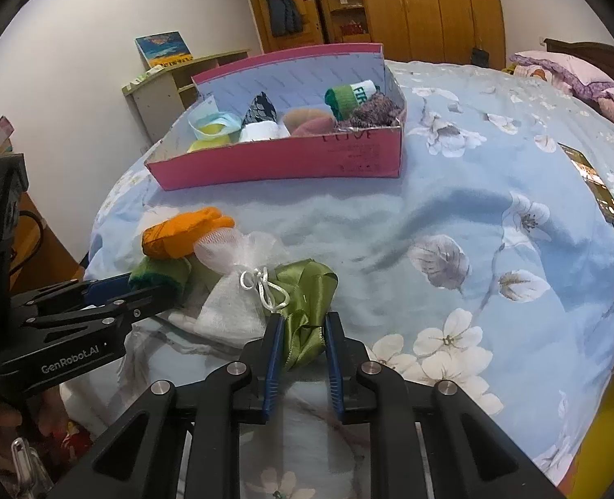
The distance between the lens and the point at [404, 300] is 14.6 centimeters.
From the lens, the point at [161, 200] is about 26.0 centimeters away.
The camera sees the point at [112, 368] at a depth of 13.1 centimeters.
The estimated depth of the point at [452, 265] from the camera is 14.7 centimeters.
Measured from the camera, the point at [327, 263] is 17.0 centimeters away.
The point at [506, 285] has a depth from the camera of 12.8 centimeters.
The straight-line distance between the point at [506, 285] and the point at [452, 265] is 4.3 centimeters.
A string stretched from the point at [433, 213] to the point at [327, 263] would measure 8.4 centimeters.
